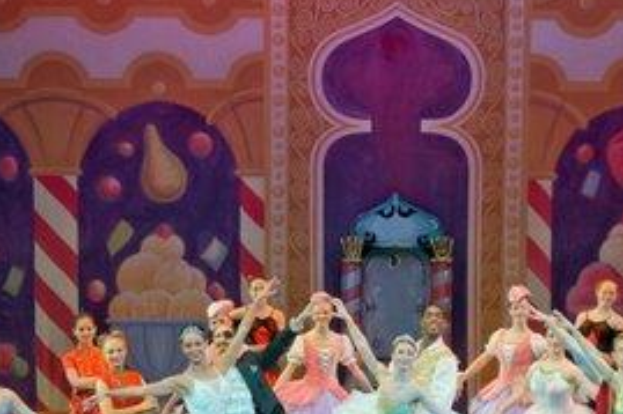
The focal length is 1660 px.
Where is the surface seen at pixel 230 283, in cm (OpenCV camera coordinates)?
(-68, 64, 1397)

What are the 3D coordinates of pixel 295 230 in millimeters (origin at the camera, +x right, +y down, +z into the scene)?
(-136, 195, 13959)

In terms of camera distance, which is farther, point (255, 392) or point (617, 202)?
point (617, 202)

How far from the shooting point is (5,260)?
45.7 feet

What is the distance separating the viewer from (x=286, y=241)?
45.7 feet

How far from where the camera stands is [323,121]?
1390 centimetres

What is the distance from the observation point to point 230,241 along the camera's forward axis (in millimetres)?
13948

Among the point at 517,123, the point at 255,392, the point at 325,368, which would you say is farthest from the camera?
the point at 517,123

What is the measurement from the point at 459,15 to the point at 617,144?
169 centimetres

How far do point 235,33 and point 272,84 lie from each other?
0.52 meters

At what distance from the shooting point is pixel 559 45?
13.8 meters

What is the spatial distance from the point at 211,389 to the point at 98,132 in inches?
220

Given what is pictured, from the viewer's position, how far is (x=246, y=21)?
1382 centimetres

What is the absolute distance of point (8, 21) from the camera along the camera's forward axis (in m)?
13.8

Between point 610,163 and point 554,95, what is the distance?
0.73m

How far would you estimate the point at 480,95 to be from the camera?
1382cm

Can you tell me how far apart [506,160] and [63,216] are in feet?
12.2

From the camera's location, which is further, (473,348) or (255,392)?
(473,348)

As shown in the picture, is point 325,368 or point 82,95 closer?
point 325,368

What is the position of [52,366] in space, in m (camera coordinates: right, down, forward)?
(-2.20, 1.36, 14.06)

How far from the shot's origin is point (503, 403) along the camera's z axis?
10735 mm

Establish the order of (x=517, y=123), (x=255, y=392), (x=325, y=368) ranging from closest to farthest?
(x=255, y=392), (x=325, y=368), (x=517, y=123)

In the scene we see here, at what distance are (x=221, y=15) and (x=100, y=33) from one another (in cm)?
101
